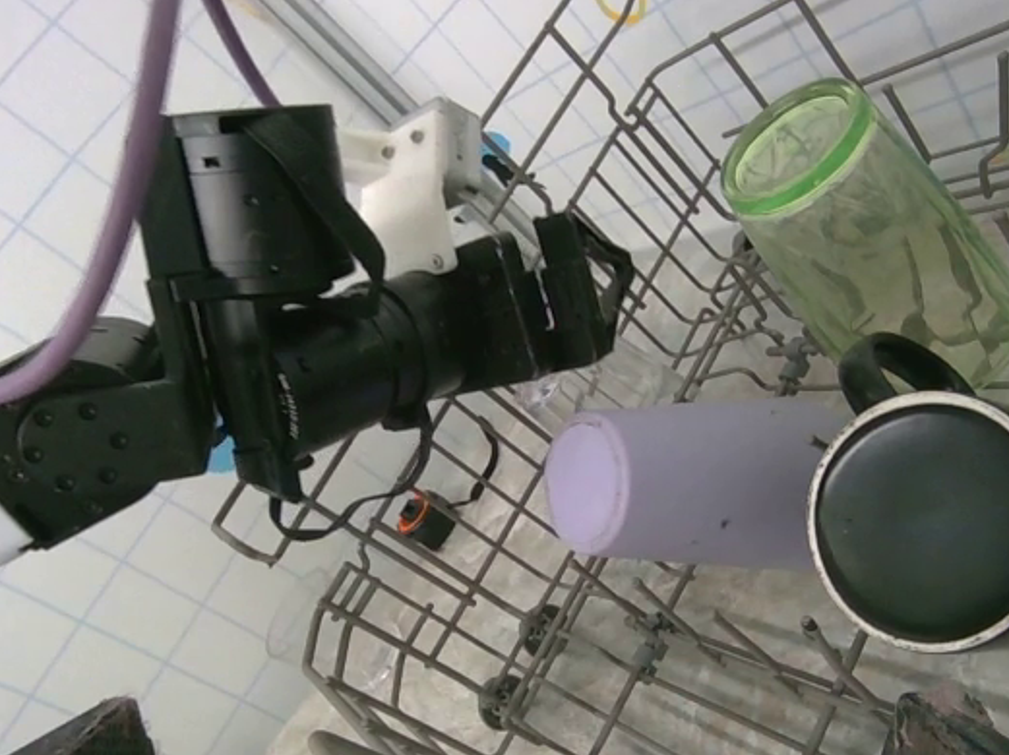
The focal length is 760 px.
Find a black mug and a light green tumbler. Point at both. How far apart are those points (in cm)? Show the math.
Black mug: at (959, 513), depth ≈ 22.1 cm
Light green tumbler: at (872, 248), depth ≈ 28.4 cm
Offset in the image plane ≈ 9.6 cm
Depth offset = 28.4 - 22.1 = 6.3 cm
Distance = √(offset in the image plane² + depth offset²) = √(9.6² + 6.3²) = 11.5 cm
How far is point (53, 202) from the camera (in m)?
0.664
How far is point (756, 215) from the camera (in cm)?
29.6
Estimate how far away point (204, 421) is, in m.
0.260
